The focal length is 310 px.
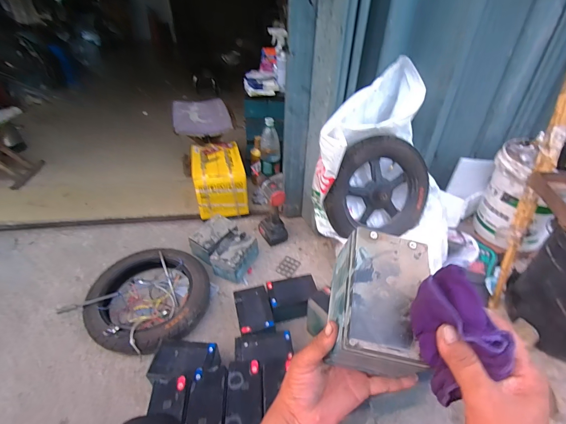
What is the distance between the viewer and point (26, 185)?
4.845 feet

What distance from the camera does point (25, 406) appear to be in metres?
0.78

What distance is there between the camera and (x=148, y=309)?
97.2 centimetres

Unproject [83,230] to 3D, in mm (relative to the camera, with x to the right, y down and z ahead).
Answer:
(-746, 76, 1205)

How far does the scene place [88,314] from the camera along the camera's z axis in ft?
3.02

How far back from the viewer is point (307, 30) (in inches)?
37.48

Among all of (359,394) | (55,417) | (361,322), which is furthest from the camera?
(55,417)

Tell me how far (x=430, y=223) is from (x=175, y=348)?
0.87 m

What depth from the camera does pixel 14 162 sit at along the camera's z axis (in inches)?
63.11

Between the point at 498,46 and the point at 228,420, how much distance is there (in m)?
1.33

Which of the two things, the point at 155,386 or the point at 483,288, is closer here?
the point at 155,386

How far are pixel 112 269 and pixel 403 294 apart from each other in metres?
0.95

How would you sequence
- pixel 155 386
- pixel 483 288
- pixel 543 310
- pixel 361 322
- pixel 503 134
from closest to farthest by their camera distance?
pixel 361 322, pixel 155 386, pixel 543 310, pixel 483 288, pixel 503 134

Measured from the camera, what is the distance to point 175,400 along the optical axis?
24.36 inches

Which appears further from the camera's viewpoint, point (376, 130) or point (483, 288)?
point (483, 288)

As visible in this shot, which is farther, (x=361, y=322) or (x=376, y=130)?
(x=376, y=130)

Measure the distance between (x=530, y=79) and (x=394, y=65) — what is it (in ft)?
1.89

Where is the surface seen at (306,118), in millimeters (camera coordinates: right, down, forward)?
(85, -316, 1086)

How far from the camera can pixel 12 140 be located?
1718 millimetres

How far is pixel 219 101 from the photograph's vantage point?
1.57m

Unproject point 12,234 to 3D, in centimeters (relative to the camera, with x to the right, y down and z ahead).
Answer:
(-96.9, 8.9, 116.8)

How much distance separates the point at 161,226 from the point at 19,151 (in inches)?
44.43

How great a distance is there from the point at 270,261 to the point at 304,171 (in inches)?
14.39
